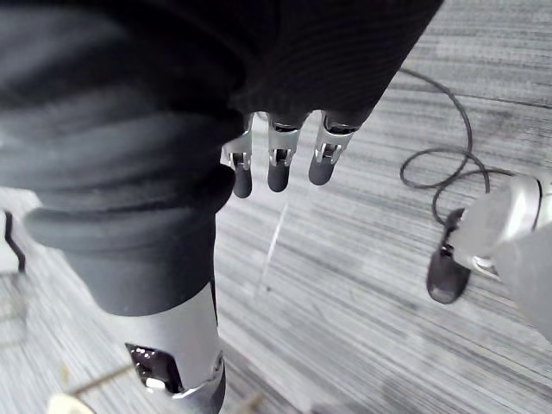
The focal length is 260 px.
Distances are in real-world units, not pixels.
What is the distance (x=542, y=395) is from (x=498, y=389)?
6.6 cm

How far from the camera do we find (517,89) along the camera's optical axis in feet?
1.51

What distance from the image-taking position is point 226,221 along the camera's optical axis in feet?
2.73

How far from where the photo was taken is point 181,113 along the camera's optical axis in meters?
0.05

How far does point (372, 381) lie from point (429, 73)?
0.68 metres

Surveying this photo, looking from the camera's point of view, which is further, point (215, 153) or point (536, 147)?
point (536, 147)

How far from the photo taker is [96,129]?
4.2cm

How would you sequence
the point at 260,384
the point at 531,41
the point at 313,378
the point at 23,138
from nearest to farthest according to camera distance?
the point at 23,138, the point at 531,41, the point at 313,378, the point at 260,384

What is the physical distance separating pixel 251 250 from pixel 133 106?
2.458 feet

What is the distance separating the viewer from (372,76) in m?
0.08

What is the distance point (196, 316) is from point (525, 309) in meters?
0.27

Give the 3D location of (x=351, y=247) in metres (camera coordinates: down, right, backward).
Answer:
(0.071, 0.201, -0.627)

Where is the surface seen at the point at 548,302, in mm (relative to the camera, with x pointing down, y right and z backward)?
(57, 192, -175)

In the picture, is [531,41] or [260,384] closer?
[531,41]

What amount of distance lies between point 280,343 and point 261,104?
75.3 cm

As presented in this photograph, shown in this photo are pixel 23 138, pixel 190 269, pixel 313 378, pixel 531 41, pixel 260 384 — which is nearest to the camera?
pixel 23 138

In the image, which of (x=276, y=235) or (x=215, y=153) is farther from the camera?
(x=276, y=235)

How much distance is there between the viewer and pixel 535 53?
0.45 meters

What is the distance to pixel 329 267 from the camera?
0.65m

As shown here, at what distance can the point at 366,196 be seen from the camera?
1.995 feet

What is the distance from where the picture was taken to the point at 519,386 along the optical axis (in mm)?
459

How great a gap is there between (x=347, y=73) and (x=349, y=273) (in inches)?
23.90

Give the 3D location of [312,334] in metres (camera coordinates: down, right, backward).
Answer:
(0.299, 0.117, -0.679)
